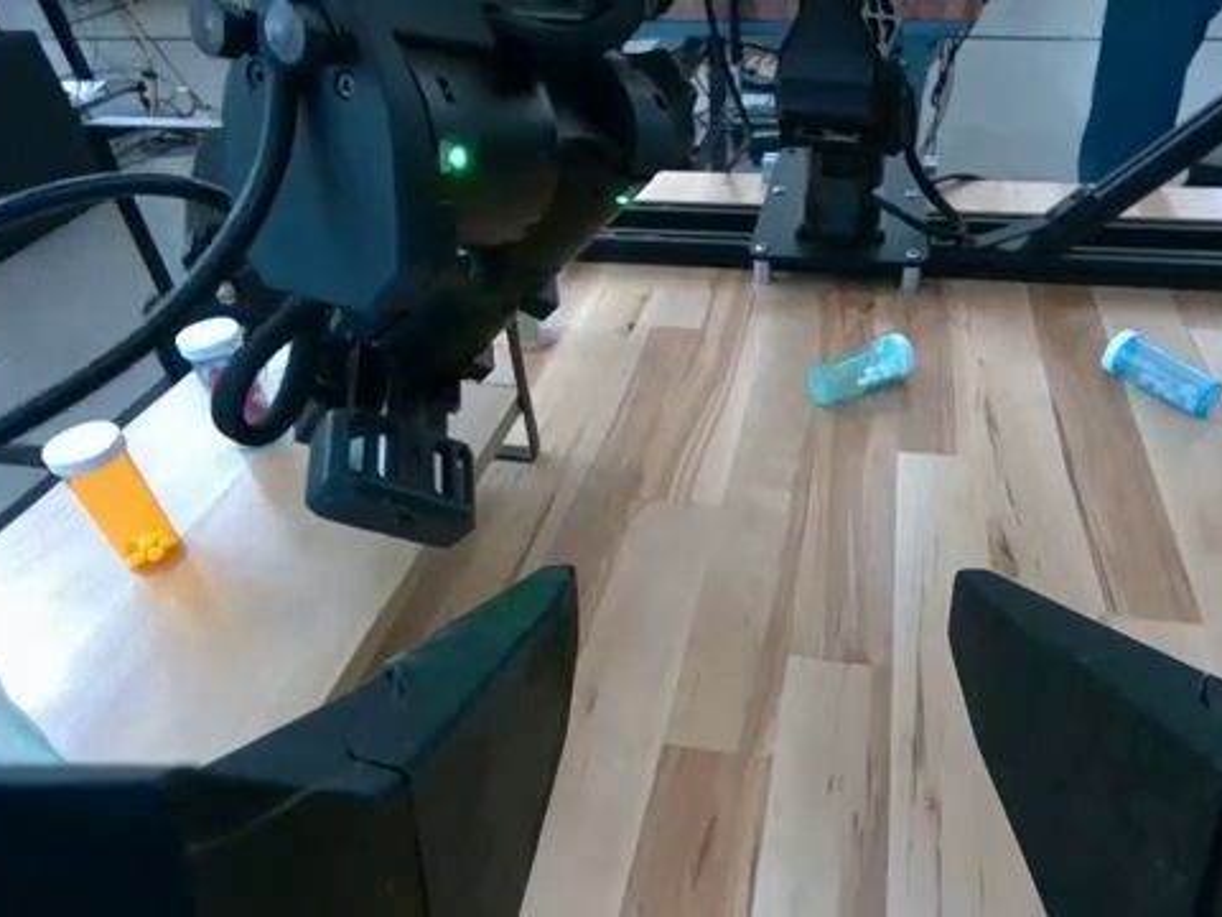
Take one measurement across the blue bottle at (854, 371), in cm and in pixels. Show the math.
Physical span ~ 6.2 cm
Edges: (811, 389), (911, 350)
Span in pixels = sqrt((911 - 811)**2 + (389 - 350)**2) = 107 px
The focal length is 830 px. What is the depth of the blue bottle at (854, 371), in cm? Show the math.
Depth = focal length * physical span / span in pixels = 830 * 6.2 / 107 = 48.1 cm
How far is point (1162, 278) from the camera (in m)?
0.569
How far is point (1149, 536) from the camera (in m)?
0.393
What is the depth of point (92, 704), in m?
0.288
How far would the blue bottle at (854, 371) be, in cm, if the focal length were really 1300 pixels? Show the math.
Depth = focal length * physical span / span in pixels = 1300 * 6.2 / 107 = 75.3 cm
